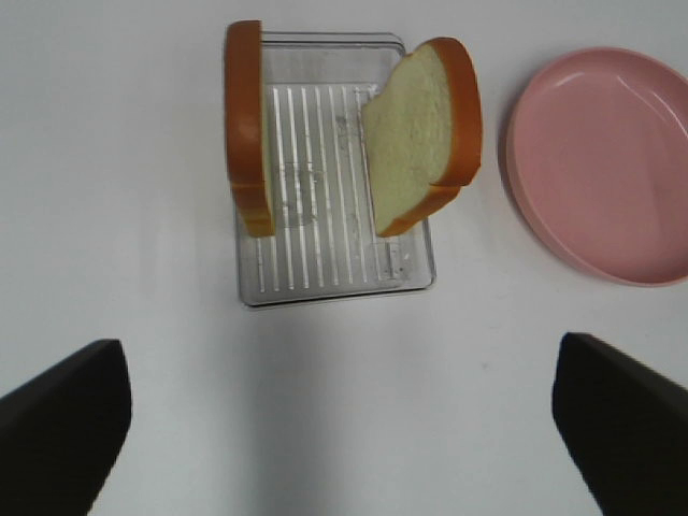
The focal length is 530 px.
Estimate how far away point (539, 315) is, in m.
0.43
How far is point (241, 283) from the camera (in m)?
0.39
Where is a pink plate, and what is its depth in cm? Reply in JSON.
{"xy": [598, 139], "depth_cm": 46.8}
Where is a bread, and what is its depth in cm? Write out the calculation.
Location: (424, 123)
Opposite edges: (413, 53), (433, 212)
Size in the image = sqrt((433 - 413)^2 + (212 - 53)^2) = 160 px
Real size: about 10.0 cm
Depth = focal length * real size / size in the image = 530 * 10.0 / 160 = 33.1 cm
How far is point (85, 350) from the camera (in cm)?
10.9
